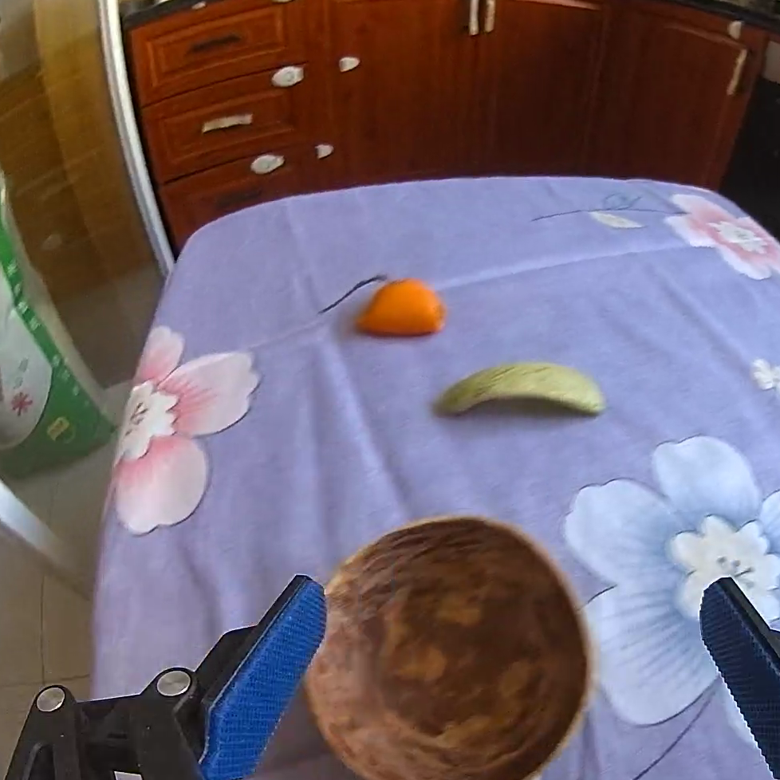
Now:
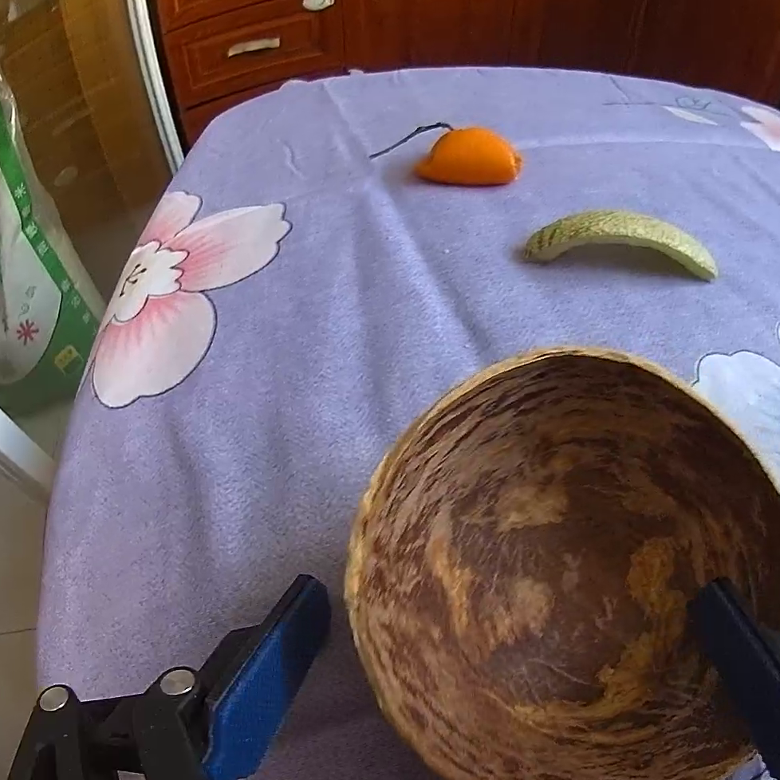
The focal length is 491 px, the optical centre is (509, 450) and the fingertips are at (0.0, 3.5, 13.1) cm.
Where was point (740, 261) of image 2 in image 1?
[629, 390]
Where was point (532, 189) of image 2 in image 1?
[452, 336]
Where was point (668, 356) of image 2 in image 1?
[547, 494]
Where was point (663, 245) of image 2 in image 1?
[550, 396]
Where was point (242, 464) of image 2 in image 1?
[239, 584]
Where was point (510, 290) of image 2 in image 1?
[428, 443]
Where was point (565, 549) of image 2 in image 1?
[450, 645]
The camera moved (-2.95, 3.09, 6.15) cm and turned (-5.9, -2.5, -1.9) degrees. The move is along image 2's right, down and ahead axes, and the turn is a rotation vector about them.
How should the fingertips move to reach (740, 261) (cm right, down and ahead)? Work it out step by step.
Same point in image 1: (629, 390)
Lens distortion: too large to triangulate
Depth by eye ≈ 20.6 cm
Right of the camera ≈ 11.2 cm
Down from the camera ≈ -9.1 cm
From the fingertips = (right, down, depth) - fingertips = (11.2, -9.1, 20.6) - (0.0, 3.5, 13.1) = (11.2, -12.6, 7.5) cm
Would closing now pinch that exact spot? no
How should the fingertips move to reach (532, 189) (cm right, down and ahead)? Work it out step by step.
Same point in image 1: (452, 336)
Lens distortion: too large to triangulate
Depth by eye ≈ 21.9 cm
Right of the camera ≈ 1.1 cm
Down from the camera ≈ -13.0 cm
From the fingertips = (right, down, depth) - fingertips = (1.1, -13.0, 21.9) - (0.0, 3.5, 13.1) = (1.1, -16.5, 8.8) cm
Would closing now pinch that exact spot? no
